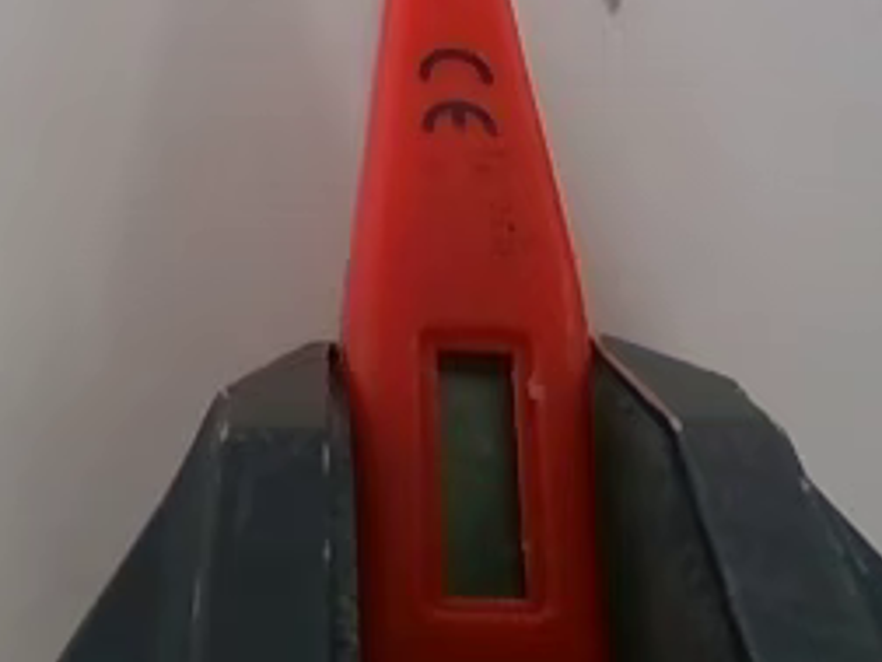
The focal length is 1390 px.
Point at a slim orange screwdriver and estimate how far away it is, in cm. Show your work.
Pixel: (463, 422)
Edge pixels: (352, 396), (590, 389)
Apparent size = √((590 − 352)² + (396 − 389)²) = 238 px
Real size ≈ 1.5 cm
Distance = focal length × real size / apparent size = 1390 × 1.5 / 238 = 8.8 cm
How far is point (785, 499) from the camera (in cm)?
7.2
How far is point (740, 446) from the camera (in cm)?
7.6
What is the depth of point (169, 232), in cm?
10.3
